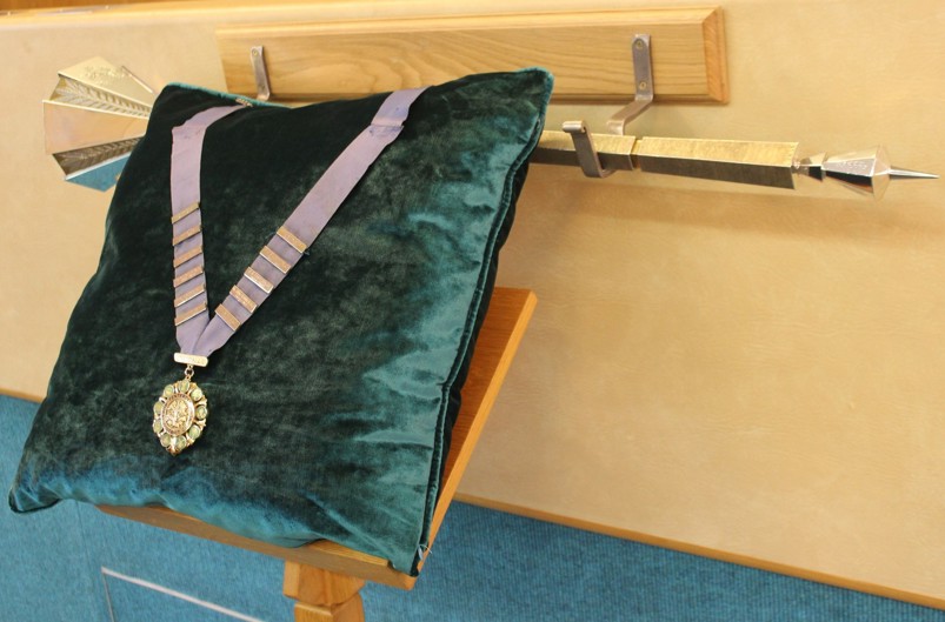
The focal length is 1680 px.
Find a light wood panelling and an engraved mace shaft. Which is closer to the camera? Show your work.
Light wood panelling: pixel (483, 51), depth ≈ 157.2 cm
Engraved mace shaft: pixel (730, 159), depth ≈ 141.4 cm
Comparison: 141.4 < 157.2
Answer: engraved mace shaft
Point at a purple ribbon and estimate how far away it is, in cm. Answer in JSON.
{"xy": [286, 236], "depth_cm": 145.1}
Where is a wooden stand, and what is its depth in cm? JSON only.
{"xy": [347, 567], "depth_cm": 142.8}
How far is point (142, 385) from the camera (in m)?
1.484
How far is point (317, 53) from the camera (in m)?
1.684
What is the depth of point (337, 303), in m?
1.420
